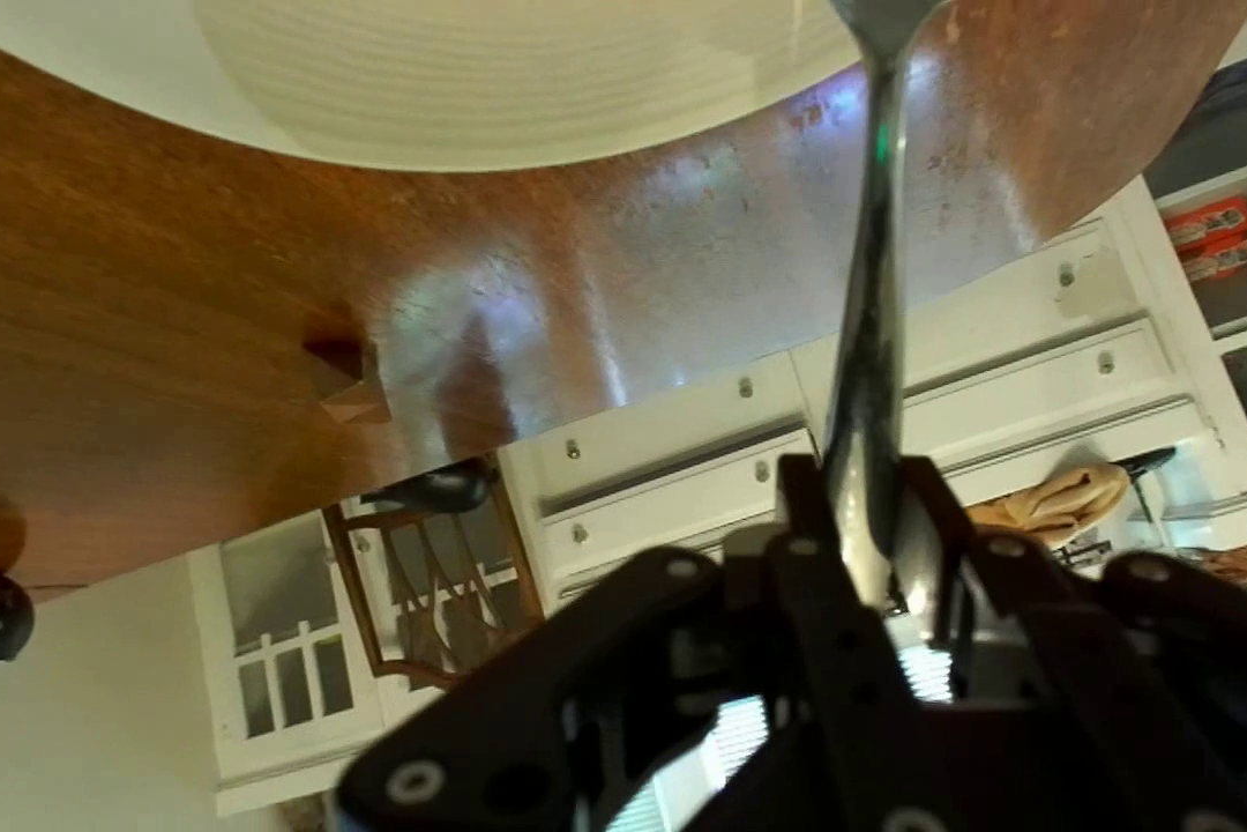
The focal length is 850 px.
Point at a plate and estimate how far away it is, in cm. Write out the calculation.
Pixel: (497, 93)
Edges: (77, 86), (807, 86)
Apparent span = 807 - 77 = 730 px
True span ≈ 15.3 cm
Depth = focal length · true span / apparent span = 850 · 15.3 / 730 = 17.8 cm
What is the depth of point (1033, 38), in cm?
27.3
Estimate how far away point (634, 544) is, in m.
1.797
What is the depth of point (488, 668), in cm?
9.9
